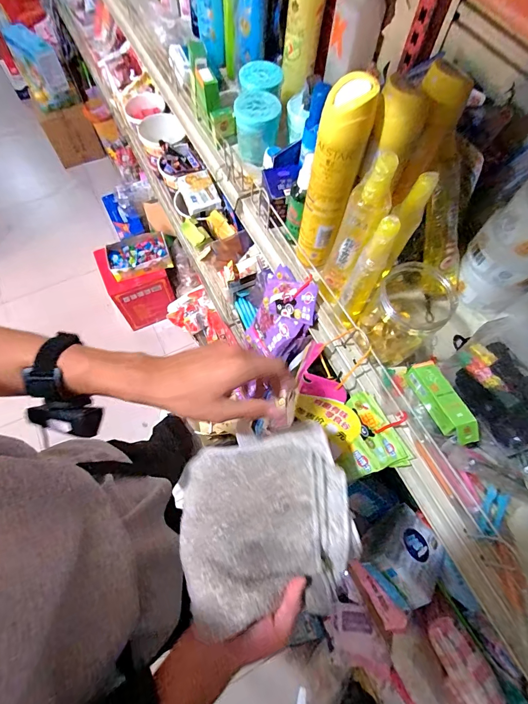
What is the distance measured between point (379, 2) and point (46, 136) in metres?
2.02

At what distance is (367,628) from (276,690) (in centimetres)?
58.3

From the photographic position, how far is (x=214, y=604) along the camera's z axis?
1.070ft

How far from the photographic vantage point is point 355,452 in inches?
19.32

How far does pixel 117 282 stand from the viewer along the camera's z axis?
4.525ft

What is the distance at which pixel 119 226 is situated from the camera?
149.6 centimetres

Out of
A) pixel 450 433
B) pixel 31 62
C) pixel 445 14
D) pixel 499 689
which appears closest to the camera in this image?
pixel 450 433

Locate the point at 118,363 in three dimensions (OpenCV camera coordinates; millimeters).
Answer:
(-142, 11, 343)

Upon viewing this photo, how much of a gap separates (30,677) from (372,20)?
876 millimetres

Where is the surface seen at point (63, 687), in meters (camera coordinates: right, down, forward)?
(-0.169, 0.283, 0.296)

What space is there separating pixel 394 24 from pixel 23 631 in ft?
2.81

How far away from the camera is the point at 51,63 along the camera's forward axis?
1.61 metres

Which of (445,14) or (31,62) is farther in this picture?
(31,62)

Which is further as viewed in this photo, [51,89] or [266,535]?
[51,89]

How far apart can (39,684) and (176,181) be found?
3.338 ft

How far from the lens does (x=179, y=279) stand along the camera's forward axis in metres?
1.49

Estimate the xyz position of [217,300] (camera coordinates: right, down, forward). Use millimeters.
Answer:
(-135, -147, 1007)

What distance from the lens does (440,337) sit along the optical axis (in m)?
0.50

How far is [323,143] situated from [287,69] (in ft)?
1.31

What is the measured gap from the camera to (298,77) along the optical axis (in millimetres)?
642

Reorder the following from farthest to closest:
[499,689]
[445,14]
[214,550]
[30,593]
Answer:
1. [499,689]
2. [445,14]
3. [214,550]
4. [30,593]

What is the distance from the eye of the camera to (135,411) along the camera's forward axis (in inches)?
57.12
